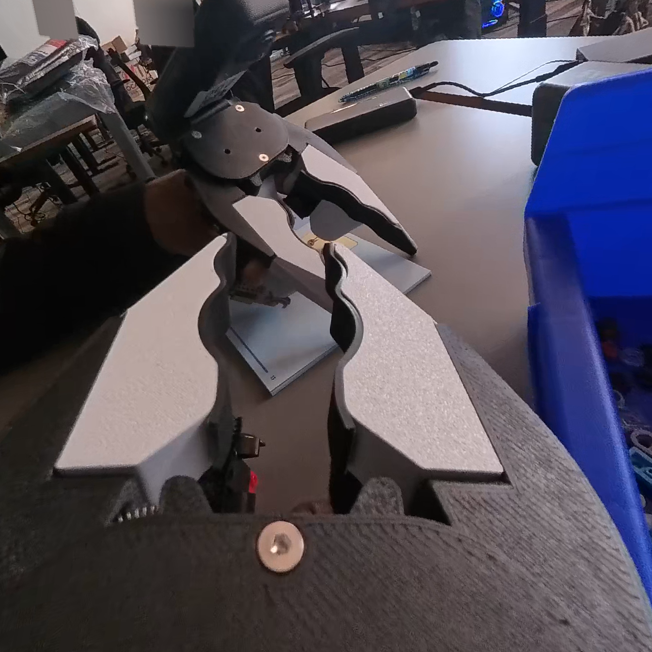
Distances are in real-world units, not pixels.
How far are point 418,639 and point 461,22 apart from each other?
147.9cm

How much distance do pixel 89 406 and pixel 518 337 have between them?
19.5 centimetres

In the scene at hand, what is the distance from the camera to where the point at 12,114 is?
4.161 ft

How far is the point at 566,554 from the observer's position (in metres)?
0.063

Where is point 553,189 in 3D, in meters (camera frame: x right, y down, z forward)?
(0.099, -0.062, 0.180)

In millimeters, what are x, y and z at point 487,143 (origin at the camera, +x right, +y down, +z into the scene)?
(139, -165, 348)

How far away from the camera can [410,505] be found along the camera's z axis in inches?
2.89

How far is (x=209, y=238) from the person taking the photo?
0.265 m

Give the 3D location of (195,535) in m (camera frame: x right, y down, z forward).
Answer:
(-0.018, 0.027, 0.054)

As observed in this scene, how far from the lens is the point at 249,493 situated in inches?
7.13

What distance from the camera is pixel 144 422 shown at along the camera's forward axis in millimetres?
69

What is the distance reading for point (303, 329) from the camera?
0.824 ft

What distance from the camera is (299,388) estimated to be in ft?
0.729

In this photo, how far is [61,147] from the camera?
1.888 m

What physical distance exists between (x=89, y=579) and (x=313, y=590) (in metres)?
0.027

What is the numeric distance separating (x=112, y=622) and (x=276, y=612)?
0.060 ft
